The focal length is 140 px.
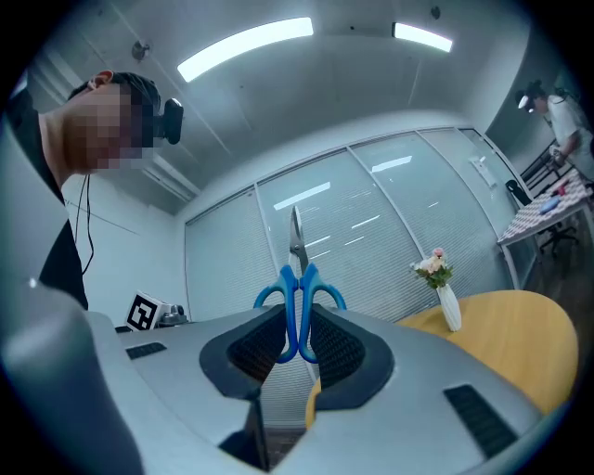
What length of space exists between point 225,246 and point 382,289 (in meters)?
1.407

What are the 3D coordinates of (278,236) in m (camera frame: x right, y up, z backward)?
(-0.158, 0.003, -1.207)

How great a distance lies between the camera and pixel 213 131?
1268 mm

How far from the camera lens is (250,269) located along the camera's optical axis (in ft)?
3.810

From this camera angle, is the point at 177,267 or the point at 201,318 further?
the point at 177,267

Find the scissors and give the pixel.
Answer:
(297, 290)

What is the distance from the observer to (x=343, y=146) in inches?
53.97

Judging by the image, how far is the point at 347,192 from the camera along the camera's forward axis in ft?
3.916

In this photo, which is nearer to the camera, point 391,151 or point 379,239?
point 379,239

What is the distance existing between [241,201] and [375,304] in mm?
1544

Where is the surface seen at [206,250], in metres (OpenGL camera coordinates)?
(-0.957, -0.143, -1.331)

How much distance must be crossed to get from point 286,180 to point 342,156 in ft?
2.182

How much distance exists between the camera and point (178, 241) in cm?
145.5

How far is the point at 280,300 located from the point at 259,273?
0.935 ft

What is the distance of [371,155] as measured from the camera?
4.181ft

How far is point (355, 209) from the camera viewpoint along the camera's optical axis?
1.126m

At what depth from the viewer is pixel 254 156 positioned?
1626mm

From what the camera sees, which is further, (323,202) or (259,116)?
(259,116)
